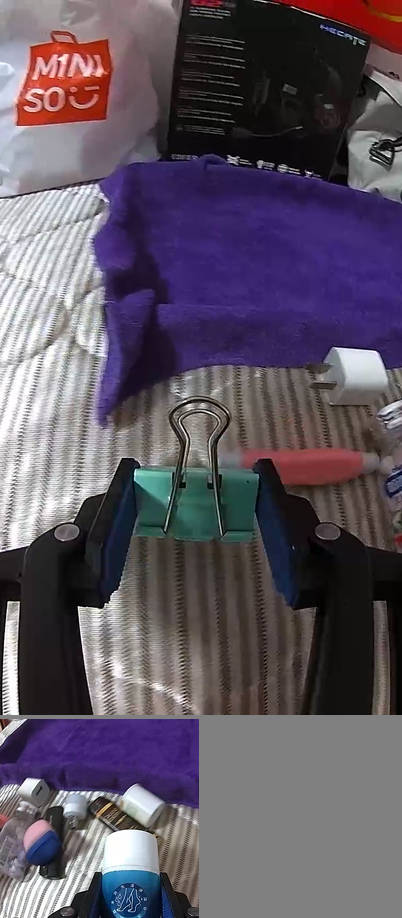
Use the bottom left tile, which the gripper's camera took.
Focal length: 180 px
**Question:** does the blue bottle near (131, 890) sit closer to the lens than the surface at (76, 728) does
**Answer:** Yes

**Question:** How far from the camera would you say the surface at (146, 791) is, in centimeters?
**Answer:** 15.8

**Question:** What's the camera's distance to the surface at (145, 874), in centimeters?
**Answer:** 9.2

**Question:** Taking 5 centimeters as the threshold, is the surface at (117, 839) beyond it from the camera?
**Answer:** Yes

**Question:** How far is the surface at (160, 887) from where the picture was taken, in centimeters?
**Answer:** 9.4

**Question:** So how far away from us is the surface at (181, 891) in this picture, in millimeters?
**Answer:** 128

